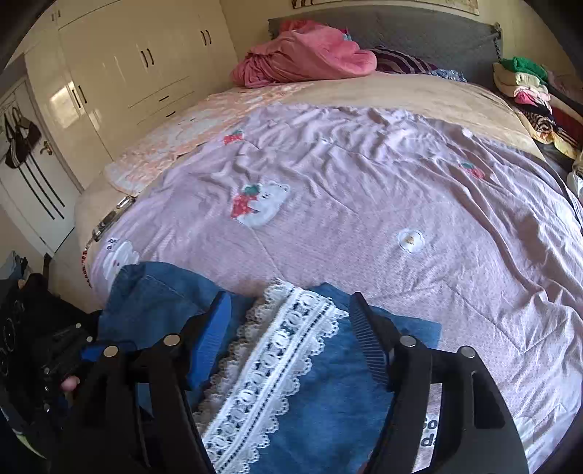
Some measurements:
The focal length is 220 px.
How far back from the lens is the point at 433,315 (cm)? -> Roughly 17.3cm from the viewpoint.
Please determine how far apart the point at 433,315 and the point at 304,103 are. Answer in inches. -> It's about 30.4in.
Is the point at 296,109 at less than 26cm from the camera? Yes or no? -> No.
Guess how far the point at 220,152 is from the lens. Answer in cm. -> About 48.2cm from the camera.
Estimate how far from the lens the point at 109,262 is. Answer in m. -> Approximately 0.341m.
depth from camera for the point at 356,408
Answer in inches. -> The point at 356,408 sits about 4.8in away.
